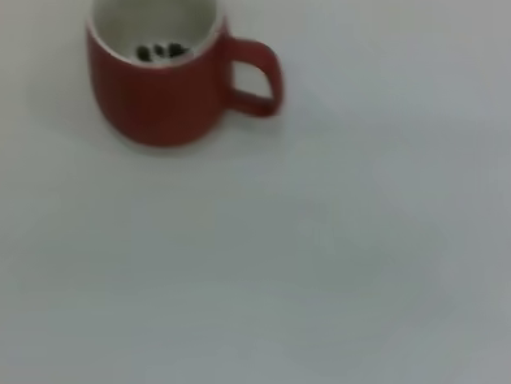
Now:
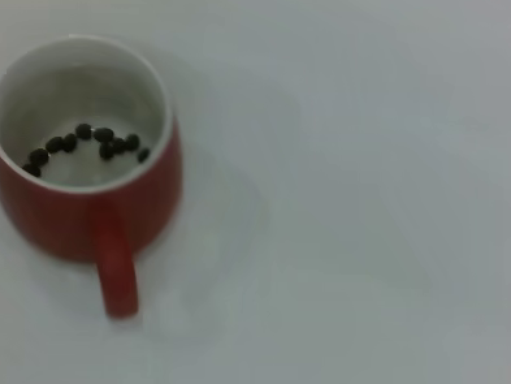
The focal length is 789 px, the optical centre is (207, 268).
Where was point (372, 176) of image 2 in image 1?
out of view
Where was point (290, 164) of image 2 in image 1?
out of view
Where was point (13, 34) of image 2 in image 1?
out of view
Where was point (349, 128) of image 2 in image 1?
out of view
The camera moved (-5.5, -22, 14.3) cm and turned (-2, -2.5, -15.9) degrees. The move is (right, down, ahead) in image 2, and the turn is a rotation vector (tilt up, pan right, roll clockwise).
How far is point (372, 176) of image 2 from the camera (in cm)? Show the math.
In image 1: out of view, so can't triangulate
Depth ≈ 44.6 cm
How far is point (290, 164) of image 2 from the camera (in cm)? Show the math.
In image 1: out of view, so can't triangulate
Depth ≈ 44.4 cm
